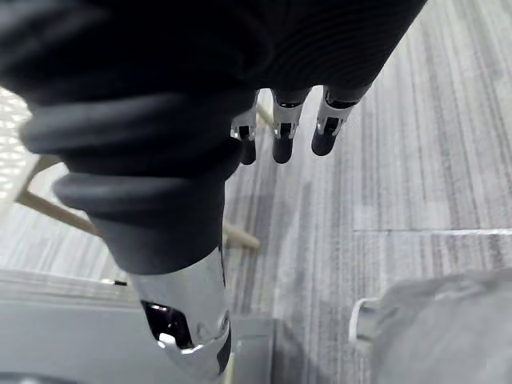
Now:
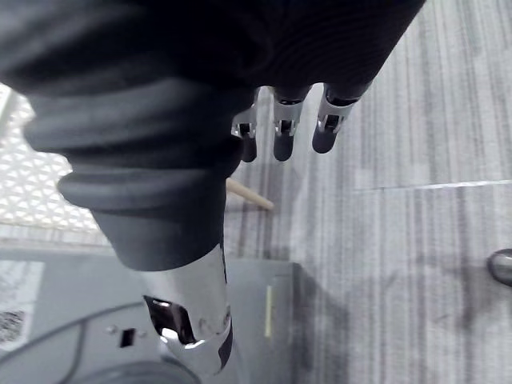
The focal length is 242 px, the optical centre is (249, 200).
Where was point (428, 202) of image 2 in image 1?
[450, 253]
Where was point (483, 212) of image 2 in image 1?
out of view
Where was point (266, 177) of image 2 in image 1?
[254, 210]
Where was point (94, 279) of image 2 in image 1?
out of view
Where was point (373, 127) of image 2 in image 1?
[376, 158]
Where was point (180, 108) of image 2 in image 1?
on the gripper
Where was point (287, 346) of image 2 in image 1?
out of view
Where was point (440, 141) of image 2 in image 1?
[460, 174]
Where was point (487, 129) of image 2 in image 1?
out of view
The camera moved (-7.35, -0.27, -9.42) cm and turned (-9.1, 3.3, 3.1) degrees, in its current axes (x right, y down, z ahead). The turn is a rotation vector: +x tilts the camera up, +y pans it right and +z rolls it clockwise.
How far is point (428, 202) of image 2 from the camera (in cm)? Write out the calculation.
Same point in image 1: (450, 253)
Lens distortion: small
Without the rotation = (450, 253) rotated by (9.1, -3.3, -3.1) degrees = (426, 203)
Shift in x = 426 - 428 = -2 px, too small to triangulate
Depth by eye ≈ 49.3 cm
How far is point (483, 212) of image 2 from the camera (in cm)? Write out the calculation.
Same point in image 1: out of view, so can't triangulate
Depth by eye ≈ 44.7 cm
